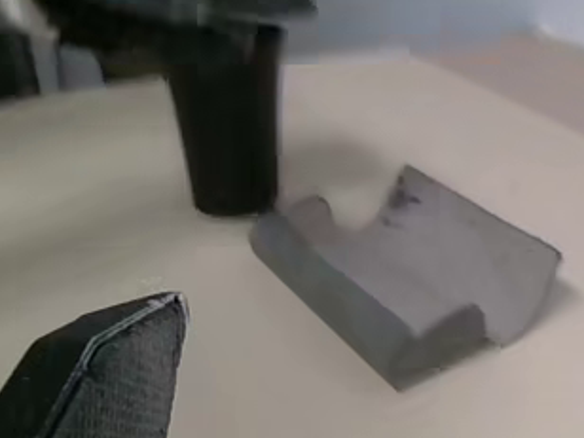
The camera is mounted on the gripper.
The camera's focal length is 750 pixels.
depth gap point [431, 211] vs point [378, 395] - 13 cm
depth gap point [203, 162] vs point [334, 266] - 9 cm
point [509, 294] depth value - 39 cm
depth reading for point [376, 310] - 36 cm
